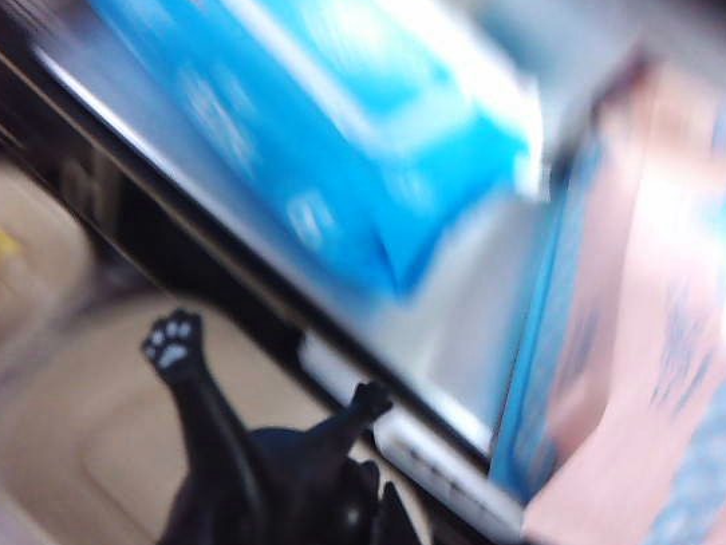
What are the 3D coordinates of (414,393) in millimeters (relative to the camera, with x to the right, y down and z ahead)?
(20, 46, 233)

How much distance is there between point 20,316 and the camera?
0.989 feet

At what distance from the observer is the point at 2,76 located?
26.2 centimetres

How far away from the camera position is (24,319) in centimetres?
29.9

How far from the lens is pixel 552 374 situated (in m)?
0.224

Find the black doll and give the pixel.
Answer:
[251,481]

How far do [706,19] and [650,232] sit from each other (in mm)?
114

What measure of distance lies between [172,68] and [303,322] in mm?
111

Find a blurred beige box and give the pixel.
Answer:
(63, 441)

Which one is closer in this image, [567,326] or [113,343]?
[567,326]

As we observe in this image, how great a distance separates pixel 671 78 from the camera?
0.961ft

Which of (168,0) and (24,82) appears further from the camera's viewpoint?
(24,82)

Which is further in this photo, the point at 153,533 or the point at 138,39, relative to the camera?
the point at 153,533

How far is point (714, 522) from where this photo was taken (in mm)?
201

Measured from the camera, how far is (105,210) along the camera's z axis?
0.926 ft

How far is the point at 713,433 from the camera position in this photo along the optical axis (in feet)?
0.654

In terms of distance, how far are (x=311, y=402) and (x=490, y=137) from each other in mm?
144

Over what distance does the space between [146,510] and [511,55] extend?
272mm

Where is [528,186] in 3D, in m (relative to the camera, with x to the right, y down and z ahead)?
(0.073, -0.038, 0.265)
